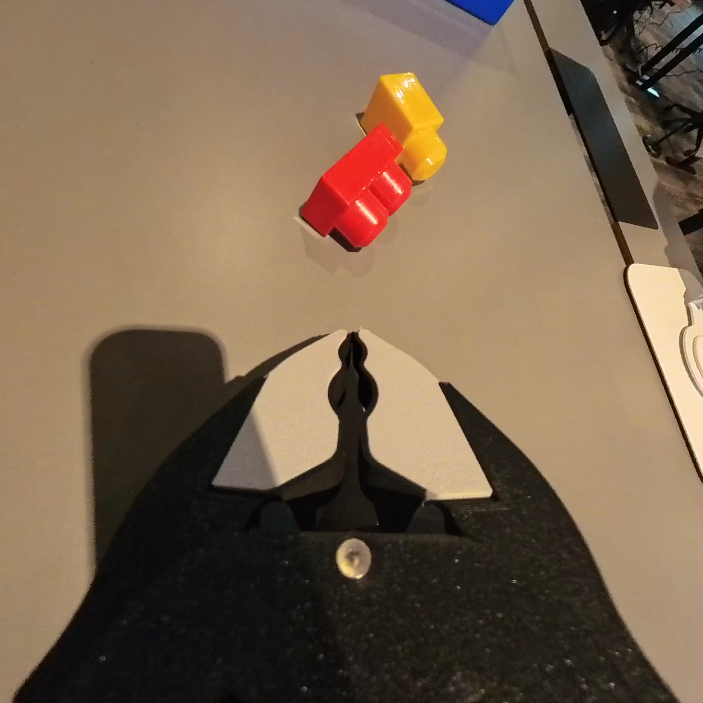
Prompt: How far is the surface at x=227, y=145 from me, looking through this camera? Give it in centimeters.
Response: 16.2

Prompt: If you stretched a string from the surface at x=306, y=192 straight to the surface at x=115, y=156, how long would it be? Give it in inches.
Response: 3.6

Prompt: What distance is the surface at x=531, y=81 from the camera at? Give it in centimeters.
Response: 33.3

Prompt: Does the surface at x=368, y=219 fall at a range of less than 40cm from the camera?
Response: Yes.

